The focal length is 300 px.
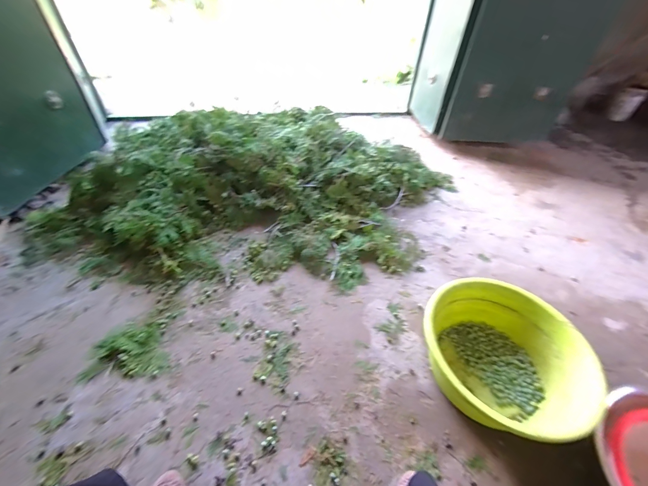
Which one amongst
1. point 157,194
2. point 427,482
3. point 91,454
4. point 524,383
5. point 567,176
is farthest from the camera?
point 567,176

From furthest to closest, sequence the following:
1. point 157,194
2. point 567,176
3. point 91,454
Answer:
point 567,176
point 157,194
point 91,454

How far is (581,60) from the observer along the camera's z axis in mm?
1660

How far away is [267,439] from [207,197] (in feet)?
3.449

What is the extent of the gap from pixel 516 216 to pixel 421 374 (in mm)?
1069

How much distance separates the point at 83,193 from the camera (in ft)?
4.701

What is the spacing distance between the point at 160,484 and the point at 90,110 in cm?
194.0

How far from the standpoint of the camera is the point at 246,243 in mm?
1314

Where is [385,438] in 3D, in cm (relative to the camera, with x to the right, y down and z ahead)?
(16.7, 53.5, 81.4)

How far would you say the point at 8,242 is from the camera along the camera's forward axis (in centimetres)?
125.3

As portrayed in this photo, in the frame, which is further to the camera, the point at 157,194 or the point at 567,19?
the point at 567,19

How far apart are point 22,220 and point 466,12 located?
2.424m

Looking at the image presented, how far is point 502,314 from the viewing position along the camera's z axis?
100.2 centimetres

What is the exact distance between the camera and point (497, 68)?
5.677 feet

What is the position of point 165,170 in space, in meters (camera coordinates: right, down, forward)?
(-0.756, -0.345, 1.416)

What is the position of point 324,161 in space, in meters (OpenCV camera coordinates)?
(0.001, -0.415, 1.514)

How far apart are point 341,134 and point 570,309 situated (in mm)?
1286

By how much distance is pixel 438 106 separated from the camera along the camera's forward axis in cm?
193.4

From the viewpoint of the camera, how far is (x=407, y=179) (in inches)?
60.77

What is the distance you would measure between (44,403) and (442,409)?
114.0 centimetres

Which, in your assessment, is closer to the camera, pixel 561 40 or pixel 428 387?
pixel 428 387

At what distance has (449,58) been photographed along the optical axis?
178.4cm

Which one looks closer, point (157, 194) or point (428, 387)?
point (428, 387)
